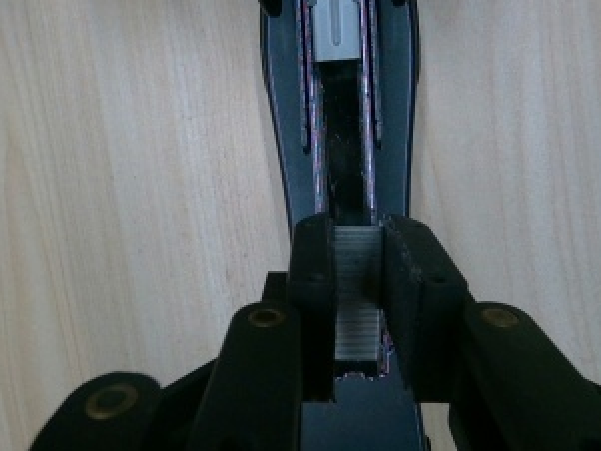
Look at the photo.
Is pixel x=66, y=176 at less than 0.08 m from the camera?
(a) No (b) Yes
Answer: a
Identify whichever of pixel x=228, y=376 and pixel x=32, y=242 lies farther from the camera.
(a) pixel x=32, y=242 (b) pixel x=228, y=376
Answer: a
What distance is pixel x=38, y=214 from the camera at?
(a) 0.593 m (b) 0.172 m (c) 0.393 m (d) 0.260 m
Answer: b
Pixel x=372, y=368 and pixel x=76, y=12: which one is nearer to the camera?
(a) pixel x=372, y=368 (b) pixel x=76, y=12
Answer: a
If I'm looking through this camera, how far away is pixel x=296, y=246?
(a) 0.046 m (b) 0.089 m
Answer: b
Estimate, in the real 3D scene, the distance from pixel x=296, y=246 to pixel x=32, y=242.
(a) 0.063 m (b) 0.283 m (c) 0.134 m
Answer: c
